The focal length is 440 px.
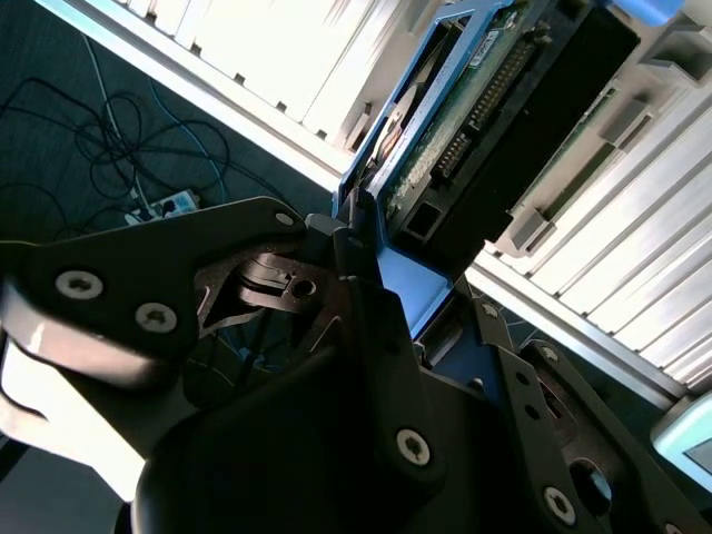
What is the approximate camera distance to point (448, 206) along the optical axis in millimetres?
123

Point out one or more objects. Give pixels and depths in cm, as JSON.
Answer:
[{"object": "disk", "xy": [533, 88], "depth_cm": 10.8}]

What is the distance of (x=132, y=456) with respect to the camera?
0.063 meters

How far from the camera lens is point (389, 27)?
1.091 feet

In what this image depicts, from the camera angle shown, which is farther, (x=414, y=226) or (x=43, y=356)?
(x=414, y=226)

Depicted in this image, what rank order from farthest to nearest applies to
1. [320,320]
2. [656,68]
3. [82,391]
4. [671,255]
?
[671,255] → [656,68] → [320,320] → [82,391]

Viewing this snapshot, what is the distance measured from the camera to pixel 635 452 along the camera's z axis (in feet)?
0.313

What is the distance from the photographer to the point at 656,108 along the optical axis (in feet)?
1.111

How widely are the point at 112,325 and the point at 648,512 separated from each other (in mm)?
100

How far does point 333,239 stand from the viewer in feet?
0.389

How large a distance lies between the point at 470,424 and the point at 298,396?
35mm

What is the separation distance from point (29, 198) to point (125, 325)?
1579mm

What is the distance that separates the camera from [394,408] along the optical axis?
0.071 m

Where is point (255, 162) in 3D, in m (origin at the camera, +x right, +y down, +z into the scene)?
(-0.280, -0.287, 1.237)

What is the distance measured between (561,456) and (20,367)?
0.311ft

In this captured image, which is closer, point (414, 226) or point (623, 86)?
point (414, 226)

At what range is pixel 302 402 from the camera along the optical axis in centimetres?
7.3

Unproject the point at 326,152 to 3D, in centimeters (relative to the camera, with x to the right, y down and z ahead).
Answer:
(-2.5, -9.8, 38.5)
